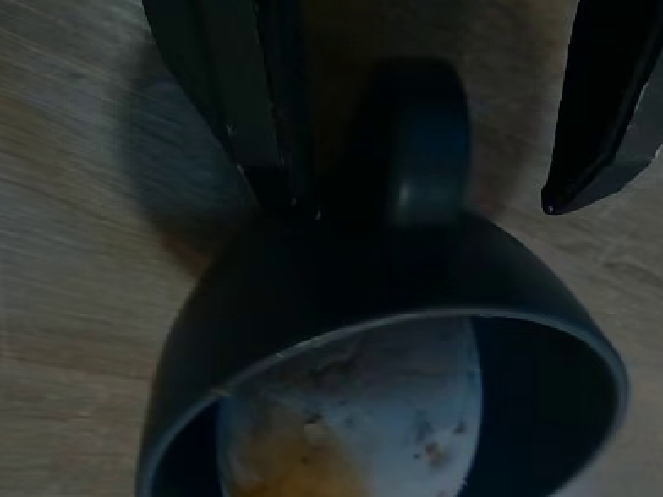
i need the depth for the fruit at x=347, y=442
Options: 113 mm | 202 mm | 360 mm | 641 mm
113 mm

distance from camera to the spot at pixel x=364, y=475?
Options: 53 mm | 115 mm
115 mm

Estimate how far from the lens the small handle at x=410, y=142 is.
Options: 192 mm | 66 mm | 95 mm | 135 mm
95 mm

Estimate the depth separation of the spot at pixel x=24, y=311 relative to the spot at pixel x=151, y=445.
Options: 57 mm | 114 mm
57 mm

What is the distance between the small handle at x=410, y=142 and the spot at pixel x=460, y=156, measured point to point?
9 mm

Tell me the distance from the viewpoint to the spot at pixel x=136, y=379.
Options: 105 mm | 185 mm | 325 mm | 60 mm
185 mm

